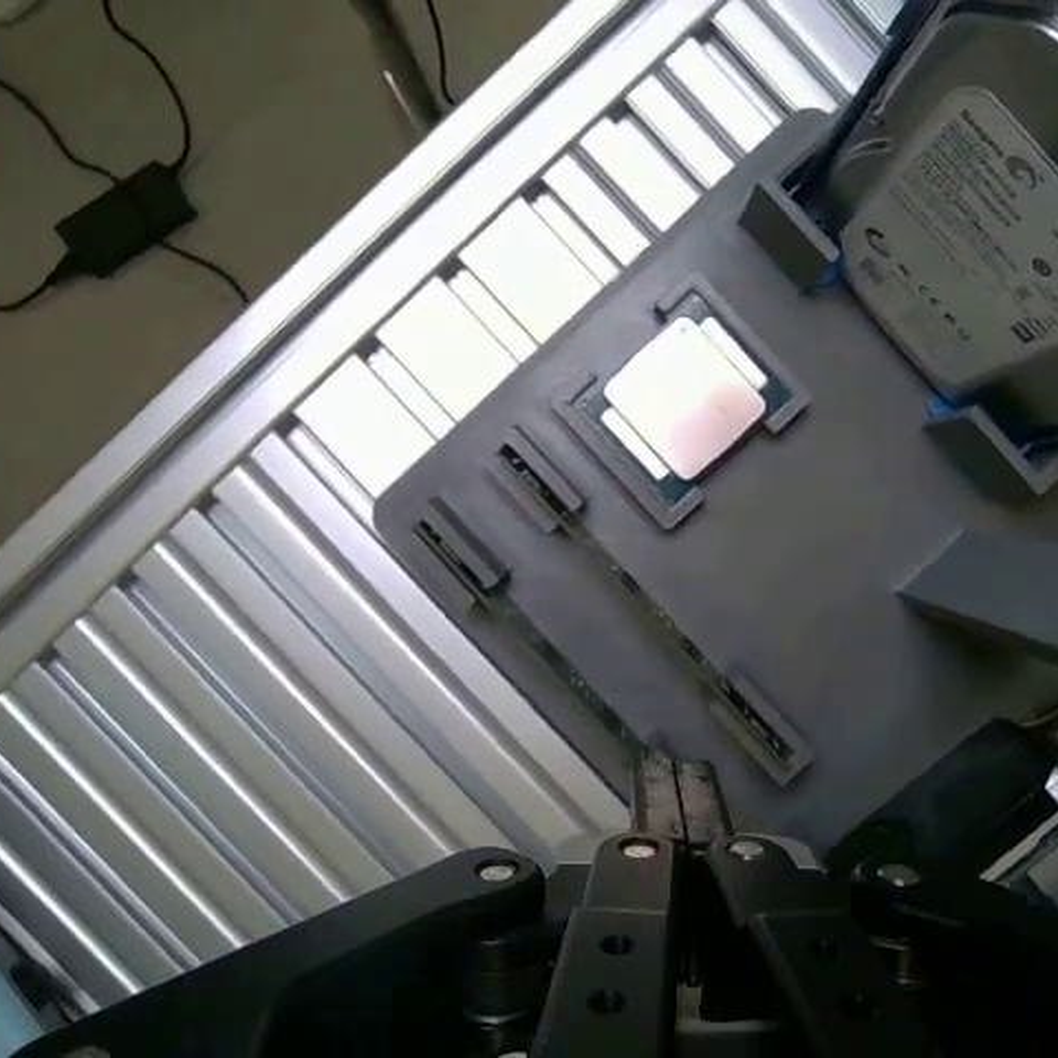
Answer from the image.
How broad is the square silver processor at (684, 397)? [metres] 0.049m
So how far away from us is the square silver processor at (684, 397) in this picture? [metres] 0.280m
